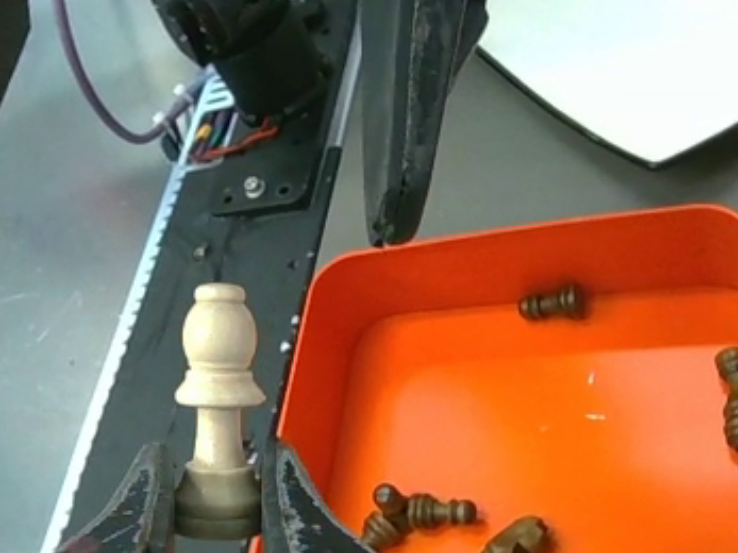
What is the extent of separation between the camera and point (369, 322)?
1.422 ft

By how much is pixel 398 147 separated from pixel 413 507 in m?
0.267

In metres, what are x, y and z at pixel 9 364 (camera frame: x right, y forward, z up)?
(-0.239, 0.527, -0.058)

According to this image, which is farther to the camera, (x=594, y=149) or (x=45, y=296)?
(x=45, y=296)

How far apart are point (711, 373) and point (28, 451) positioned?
1.205ft

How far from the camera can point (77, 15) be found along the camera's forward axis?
2.561ft

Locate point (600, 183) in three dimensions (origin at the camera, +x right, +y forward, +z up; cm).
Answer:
(11.3, 43.9, 4.5)

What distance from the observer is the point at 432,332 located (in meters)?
0.420

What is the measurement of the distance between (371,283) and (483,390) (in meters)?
0.073

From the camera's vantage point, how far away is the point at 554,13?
0.501 metres

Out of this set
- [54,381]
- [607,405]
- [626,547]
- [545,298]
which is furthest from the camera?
[54,381]

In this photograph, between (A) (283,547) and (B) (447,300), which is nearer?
(A) (283,547)

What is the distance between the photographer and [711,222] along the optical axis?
34.3 centimetres

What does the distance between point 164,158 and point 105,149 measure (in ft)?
0.220

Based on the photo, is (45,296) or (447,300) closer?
(447,300)

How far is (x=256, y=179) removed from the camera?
1.733ft

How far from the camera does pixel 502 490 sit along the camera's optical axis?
0.360m

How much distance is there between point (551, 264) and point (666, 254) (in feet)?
0.149

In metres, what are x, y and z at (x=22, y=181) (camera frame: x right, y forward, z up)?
(-0.279, 0.650, 0.077)

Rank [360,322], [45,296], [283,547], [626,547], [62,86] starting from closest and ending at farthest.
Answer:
[283,547]
[626,547]
[360,322]
[45,296]
[62,86]

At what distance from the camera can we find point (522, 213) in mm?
446

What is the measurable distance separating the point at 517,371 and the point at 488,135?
15.6cm

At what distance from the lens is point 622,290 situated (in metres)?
0.392
